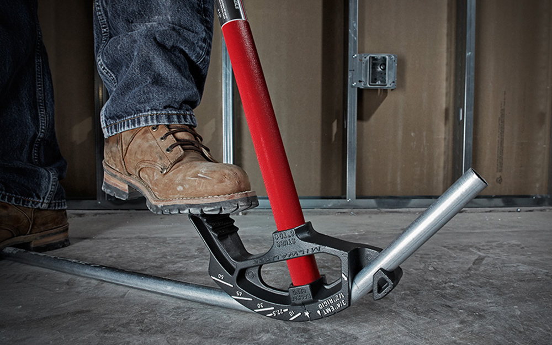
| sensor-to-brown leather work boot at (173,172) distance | 0.717 metres |
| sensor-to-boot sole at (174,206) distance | 0.698 metres |
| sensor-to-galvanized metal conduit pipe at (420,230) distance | 0.527 metres |
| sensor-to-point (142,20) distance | 0.784 metres |
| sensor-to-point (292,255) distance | 0.594 metres |
